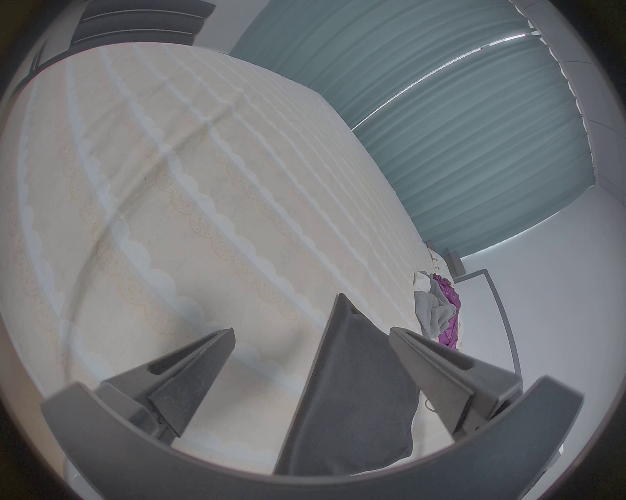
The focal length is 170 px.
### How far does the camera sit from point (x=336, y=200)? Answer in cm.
About 34.0 centimetres.

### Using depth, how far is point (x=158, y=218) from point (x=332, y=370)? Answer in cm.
About 21.9 centimetres.

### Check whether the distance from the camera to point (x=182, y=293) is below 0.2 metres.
Yes.

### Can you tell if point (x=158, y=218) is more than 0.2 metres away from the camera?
No.

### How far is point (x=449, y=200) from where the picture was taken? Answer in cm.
About 124.1 centimetres.

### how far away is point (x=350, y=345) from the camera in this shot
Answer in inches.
About 7.4 inches.

